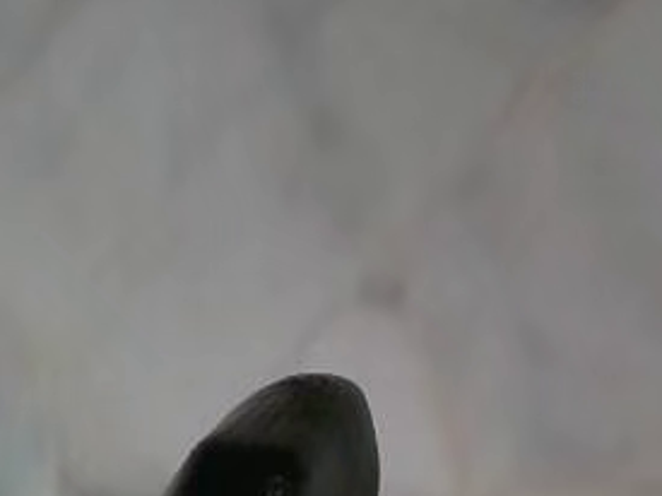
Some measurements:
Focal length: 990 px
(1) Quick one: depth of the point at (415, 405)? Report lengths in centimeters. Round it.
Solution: approx. 69 cm
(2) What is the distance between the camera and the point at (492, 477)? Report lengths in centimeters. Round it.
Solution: approx. 66 cm
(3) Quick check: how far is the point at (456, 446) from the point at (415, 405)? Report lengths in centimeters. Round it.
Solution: approx. 4 cm
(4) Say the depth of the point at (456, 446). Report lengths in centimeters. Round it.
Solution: approx. 68 cm
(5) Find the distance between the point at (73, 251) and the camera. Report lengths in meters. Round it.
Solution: approx. 0.86 m
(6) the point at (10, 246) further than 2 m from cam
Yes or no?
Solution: no
